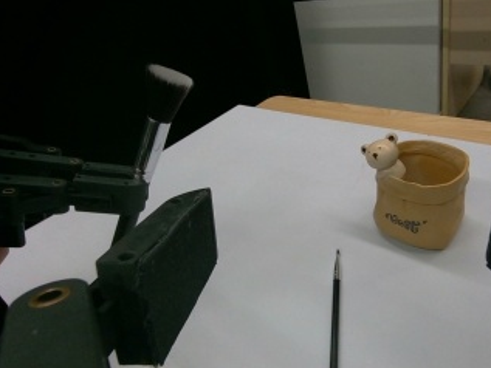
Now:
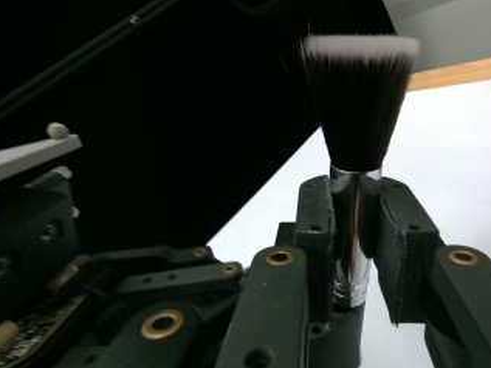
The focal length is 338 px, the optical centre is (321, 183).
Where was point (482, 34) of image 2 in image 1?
[373, 80]
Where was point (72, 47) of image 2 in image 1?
out of view
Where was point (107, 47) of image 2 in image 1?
out of view
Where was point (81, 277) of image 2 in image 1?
out of view
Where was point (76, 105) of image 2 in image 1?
out of view
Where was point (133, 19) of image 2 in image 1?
out of view
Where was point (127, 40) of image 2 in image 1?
out of view
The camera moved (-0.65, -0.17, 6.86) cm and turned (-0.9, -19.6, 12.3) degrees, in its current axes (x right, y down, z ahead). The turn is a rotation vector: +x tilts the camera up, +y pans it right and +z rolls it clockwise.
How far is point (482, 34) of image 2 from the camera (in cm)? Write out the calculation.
In image 1: (373, 80)
Lens distortion: small
With the camera's turn undone = (373, 80) rotated by (0.9, 19.6, -12.3) degrees = (475, 39)
Shift in x = 475 - 482 = -7 px, too small to triangulate
Depth by eye ~ 142.7 cm
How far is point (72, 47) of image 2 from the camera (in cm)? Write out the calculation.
In image 1: out of view, so can't triangulate
Depth by eye ~ 101.5 cm
